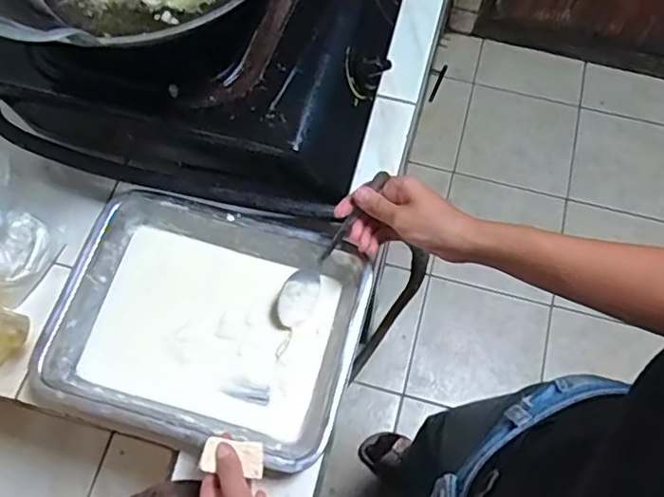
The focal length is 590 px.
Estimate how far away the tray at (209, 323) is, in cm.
57.4
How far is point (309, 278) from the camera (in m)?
0.56
